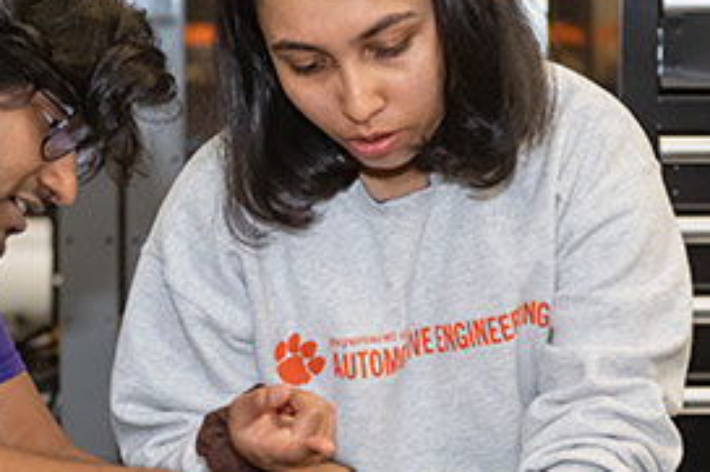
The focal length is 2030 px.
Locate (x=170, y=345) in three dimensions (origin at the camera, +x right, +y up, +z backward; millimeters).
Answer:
(-160, -95, -1761)

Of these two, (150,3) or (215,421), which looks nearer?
(215,421)

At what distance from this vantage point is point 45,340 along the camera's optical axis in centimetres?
420

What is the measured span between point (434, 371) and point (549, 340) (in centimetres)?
10

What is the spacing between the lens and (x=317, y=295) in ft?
5.65

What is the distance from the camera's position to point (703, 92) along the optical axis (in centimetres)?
249

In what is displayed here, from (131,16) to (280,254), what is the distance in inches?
10.3

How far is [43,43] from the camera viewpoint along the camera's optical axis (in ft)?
4.84

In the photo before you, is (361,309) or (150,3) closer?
(361,309)

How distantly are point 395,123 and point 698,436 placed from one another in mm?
1054

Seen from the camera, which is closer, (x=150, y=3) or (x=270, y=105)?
(x=270, y=105)

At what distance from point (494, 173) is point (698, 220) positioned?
34.3 inches

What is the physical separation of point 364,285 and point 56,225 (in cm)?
141

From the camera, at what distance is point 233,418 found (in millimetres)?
1586

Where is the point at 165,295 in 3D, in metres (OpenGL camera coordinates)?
(-0.16, -0.05, -1.77)

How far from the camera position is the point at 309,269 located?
1727 mm

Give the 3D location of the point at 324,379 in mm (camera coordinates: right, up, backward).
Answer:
(-26, -122, -1723)

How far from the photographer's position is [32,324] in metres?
5.15

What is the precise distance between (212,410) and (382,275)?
0.60 ft

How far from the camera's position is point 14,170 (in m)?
1.48

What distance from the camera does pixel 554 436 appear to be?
1.62m
